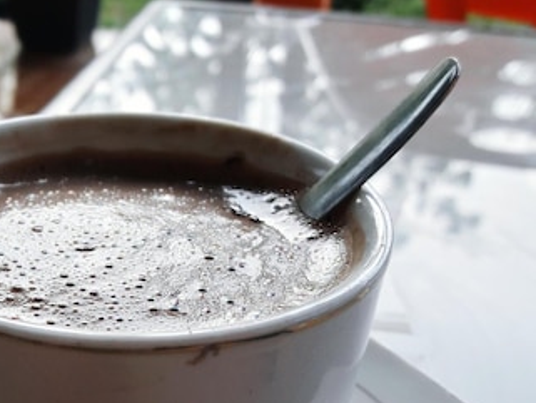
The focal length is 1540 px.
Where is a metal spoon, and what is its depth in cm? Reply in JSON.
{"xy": [379, 142], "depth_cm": 25.8}
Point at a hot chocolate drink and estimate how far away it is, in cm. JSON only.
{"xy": [124, 246], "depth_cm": 26.2}
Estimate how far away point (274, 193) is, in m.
0.272
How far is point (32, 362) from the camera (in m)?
0.232
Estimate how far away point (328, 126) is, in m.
0.361
